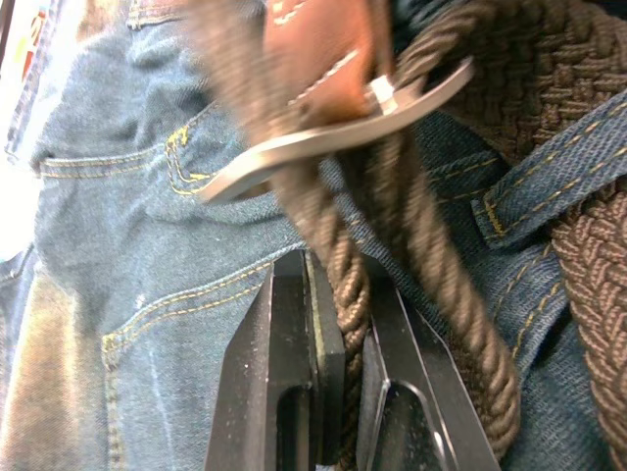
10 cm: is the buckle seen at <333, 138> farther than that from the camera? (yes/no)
no
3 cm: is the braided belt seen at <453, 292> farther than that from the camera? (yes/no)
yes
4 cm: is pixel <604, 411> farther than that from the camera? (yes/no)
yes
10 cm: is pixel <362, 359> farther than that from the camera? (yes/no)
no
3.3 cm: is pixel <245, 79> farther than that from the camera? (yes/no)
yes
